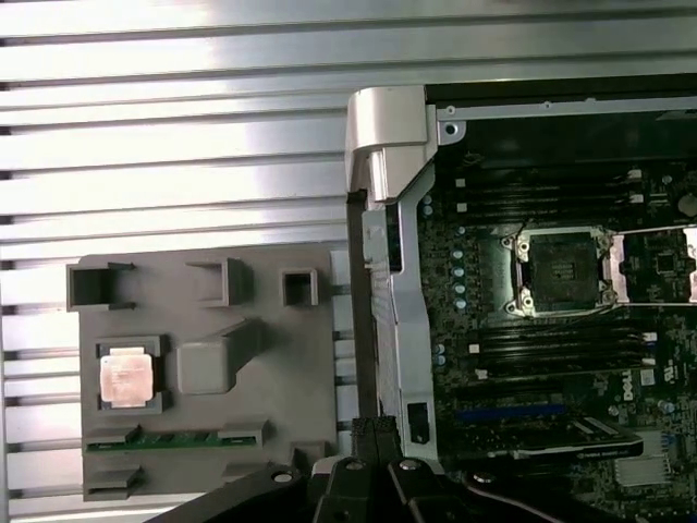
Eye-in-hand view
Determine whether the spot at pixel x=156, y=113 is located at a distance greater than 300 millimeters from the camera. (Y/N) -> Y
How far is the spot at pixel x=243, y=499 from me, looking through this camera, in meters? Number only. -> 0.096
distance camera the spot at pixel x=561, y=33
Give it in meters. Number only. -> 0.392
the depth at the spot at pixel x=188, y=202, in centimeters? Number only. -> 38.4
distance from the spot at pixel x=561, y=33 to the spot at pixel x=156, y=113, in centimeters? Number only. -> 37.6
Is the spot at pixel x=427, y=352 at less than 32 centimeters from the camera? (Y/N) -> Y
